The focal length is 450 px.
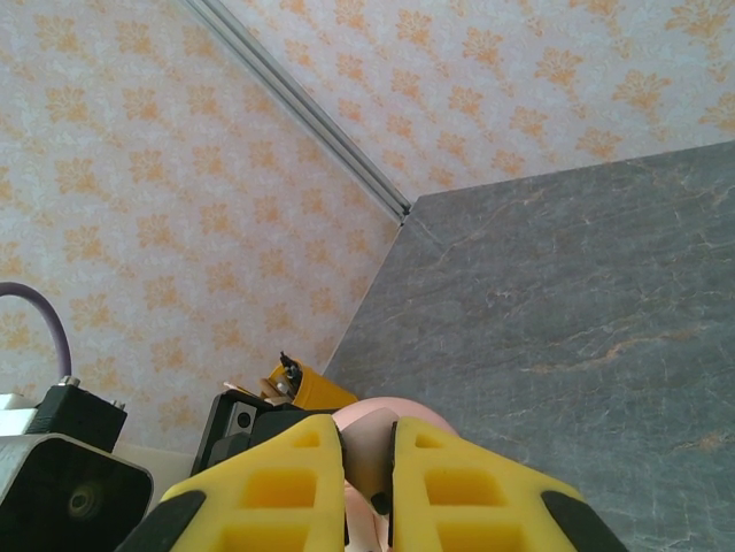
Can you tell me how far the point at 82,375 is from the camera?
0.62 meters

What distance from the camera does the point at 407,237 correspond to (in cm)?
84.1

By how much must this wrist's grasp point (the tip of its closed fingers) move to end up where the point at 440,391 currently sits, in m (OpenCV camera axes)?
(0.087, 0.117, 0.481)

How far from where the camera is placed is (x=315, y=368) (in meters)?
0.85

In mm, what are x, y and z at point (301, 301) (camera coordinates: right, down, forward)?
(-130, 55, 829)

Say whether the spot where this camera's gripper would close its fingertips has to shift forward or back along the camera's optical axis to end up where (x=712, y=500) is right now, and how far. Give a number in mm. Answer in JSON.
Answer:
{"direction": "forward", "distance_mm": 242}

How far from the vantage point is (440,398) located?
56.6cm

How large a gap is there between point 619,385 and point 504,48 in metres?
0.41

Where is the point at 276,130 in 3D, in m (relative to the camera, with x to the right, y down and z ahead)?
(-0.171, -0.252, 0.796)

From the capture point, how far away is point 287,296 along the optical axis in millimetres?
813

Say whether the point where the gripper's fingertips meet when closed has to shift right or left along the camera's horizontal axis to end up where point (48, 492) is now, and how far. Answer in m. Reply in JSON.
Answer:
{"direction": "left", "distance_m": 0.077}

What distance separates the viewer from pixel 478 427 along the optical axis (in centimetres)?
50.6

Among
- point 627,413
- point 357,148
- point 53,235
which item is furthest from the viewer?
point 357,148

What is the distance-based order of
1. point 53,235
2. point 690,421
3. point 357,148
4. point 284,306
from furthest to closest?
1. point 357,148
2. point 284,306
3. point 53,235
4. point 690,421

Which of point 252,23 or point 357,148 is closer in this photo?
point 252,23

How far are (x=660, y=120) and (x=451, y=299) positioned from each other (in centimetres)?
34.0

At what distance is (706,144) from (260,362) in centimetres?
71.0

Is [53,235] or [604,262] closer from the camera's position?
[604,262]

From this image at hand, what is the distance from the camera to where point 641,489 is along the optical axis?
36.8cm

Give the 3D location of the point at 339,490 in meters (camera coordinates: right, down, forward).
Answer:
(-0.005, 0.031, 0.064)

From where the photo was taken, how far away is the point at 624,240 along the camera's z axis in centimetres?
51.9

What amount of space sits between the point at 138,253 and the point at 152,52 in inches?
12.02

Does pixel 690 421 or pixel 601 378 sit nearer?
pixel 690 421

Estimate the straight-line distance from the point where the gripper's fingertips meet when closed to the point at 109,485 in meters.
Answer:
0.08

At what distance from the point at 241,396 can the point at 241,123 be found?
67.4 cm

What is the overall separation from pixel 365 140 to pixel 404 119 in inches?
4.85

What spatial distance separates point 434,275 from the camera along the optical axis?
72.0cm
